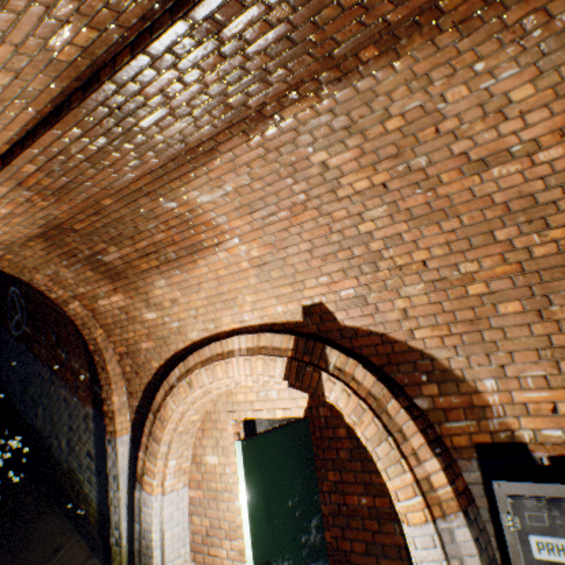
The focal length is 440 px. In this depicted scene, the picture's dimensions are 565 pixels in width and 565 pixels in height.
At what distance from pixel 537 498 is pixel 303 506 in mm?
2218

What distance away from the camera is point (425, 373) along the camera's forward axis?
3790mm

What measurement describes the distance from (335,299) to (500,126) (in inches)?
81.2

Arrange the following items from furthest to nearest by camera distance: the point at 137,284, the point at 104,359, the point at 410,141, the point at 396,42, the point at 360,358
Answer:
the point at 104,359
the point at 137,284
the point at 360,358
the point at 410,141
the point at 396,42

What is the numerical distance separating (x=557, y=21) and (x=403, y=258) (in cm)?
194

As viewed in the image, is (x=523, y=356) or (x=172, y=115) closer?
(x=172, y=115)

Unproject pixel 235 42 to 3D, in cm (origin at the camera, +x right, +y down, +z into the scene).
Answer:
(-23, -119, 203)

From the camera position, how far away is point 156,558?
5.49m

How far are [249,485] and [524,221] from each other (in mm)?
3043

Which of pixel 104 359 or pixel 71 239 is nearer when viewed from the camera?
pixel 71 239

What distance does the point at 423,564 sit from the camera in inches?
138

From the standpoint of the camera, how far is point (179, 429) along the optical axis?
5477 millimetres

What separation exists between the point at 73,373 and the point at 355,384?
545cm

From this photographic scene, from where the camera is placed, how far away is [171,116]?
2.61m

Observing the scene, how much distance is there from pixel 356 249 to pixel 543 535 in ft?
7.27

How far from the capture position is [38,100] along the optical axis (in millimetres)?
2422

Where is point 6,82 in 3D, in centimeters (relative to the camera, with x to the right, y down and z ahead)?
(-142, -103, 215)

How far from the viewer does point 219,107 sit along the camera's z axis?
2.58 meters

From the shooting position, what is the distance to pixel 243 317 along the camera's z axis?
4.81 metres

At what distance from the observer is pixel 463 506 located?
3429mm

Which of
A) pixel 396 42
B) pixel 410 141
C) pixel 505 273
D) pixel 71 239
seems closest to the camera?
pixel 396 42

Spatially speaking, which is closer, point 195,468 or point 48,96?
point 48,96

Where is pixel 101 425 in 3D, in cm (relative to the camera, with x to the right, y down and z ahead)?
(-270, 207, 691)
